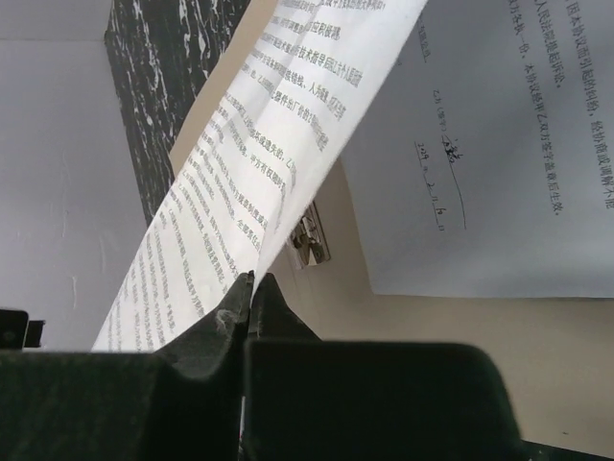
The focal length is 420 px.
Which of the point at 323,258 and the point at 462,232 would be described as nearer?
the point at 462,232

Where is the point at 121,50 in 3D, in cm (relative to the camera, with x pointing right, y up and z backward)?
(-31.4, 30.4, -68.0)

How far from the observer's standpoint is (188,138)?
18.74 inches

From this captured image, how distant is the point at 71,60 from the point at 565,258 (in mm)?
882

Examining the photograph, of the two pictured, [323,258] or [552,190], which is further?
[323,258]

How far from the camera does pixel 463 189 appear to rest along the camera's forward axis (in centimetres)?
19.2

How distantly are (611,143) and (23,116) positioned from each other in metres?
0.850

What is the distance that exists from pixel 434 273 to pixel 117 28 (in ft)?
2.269

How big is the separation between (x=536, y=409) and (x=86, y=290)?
72.9cm

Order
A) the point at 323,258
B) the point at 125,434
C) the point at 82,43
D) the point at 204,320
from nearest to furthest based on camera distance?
1. the point at 125,434
2. the point at 204,320
3. the point at 323,258
4. the point at 82,43

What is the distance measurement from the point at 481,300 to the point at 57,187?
755mm

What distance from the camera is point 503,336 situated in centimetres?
19.0

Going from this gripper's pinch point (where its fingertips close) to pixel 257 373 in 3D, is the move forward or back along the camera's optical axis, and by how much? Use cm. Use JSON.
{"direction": "back", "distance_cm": 11.5}

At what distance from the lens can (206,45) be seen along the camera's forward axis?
397 millimetres

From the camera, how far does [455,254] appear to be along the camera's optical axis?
20.3 cm

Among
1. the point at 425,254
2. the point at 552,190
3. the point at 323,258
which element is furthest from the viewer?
the point at 323,258

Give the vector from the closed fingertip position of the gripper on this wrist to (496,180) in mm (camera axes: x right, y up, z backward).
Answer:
(98, 40, -31)

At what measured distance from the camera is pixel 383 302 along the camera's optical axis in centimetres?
25.1

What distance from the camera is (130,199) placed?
782mm

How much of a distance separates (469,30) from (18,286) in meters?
0.762

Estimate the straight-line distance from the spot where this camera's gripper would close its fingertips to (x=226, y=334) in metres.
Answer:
0.061

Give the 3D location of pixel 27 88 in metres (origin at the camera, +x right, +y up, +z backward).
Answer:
(-0.510, 0.259, -0.719)

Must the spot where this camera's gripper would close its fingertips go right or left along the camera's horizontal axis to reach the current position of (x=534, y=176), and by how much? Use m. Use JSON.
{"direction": "right", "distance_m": 0.106}

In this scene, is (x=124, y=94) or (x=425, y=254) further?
(x=124, y=94)

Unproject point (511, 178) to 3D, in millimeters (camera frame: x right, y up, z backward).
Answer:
(82, 21, -173)

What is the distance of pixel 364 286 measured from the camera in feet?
0.867

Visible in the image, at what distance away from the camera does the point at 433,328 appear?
0.732 ft
